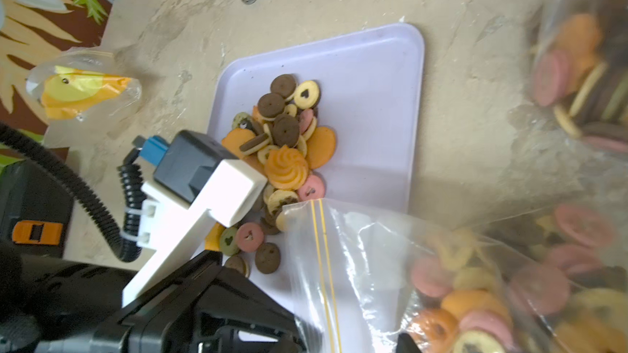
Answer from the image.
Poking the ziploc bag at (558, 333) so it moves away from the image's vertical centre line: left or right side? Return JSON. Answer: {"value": "left"}
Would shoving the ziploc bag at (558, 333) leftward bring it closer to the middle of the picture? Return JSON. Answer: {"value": "yes"}
